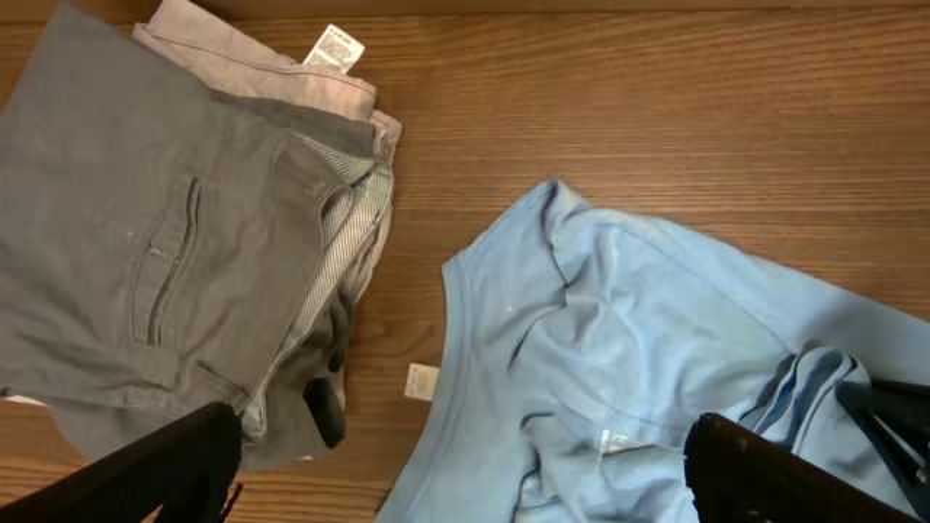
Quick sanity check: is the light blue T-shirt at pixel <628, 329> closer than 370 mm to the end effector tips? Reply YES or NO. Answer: YES
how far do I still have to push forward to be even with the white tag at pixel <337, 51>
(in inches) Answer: 14.1
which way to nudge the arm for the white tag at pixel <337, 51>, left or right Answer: left
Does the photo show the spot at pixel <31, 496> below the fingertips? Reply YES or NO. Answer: YES
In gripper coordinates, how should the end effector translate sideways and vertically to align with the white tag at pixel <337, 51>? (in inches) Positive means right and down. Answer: -4.3, -2.3
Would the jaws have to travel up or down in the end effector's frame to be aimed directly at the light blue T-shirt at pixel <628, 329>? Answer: down
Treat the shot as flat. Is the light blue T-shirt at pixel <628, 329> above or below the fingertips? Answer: above
